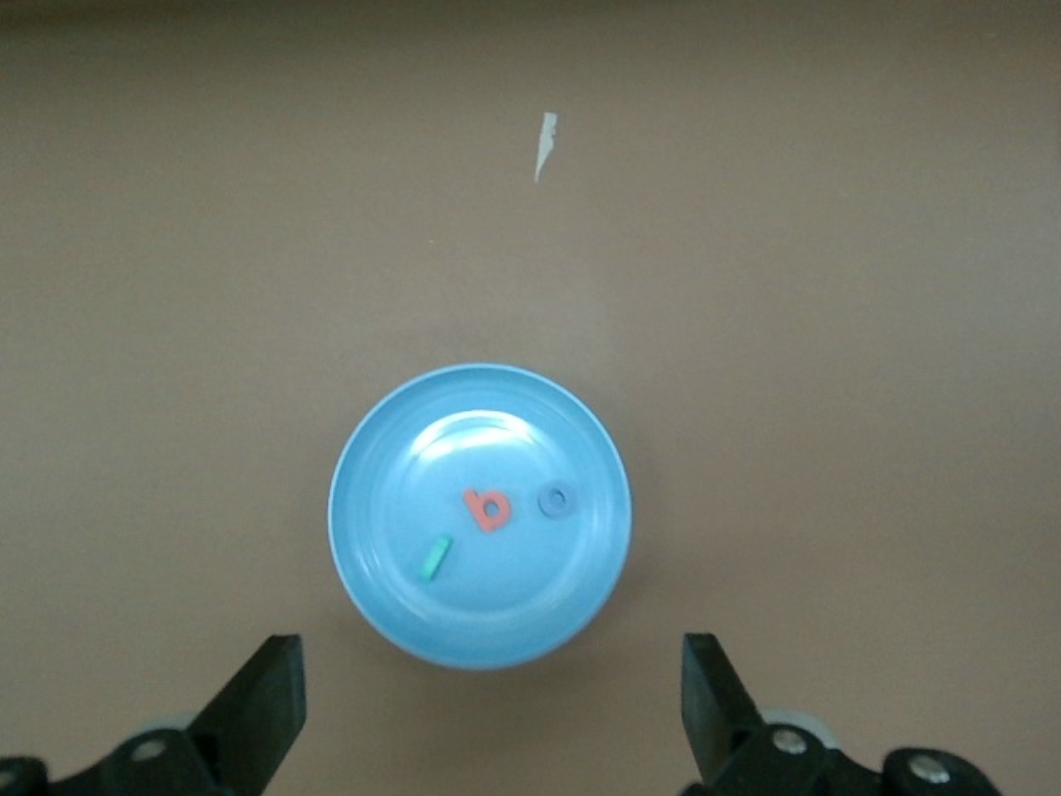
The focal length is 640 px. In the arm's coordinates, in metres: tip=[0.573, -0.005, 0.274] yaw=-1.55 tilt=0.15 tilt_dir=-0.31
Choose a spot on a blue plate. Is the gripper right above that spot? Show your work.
Blue plate: at (481, 504)
Going straight down, the gripper lands at: (501, 519)
Gap right in the image ≈ -0.014 m
Gap up in the image ≈ 0.010 m
Image right, in the arm's axes = (cos(yaw), sin(yaw)) = (cos(-1.55), sin(-1.55)) = (0.021, -1.000)
Image up, in the arm's axes = (-sin(yaw), cos(yaw)) = (1.000, 0.021)
Move = gap right × image right + gap up × image up = -0.014 × (0.021, -1.000) + 0.010 × (1.000, 0.021) = (0.010, 0.014) m
New position = tip + move = (0.573, -0.005) + (0.010, 0.014) = (0.583, 0.009) m
Length of the move = √(0.010² + 0.014²) = 0.017 m
Lined up (within 0.02 m)? 0.017 < 0.02, so yes
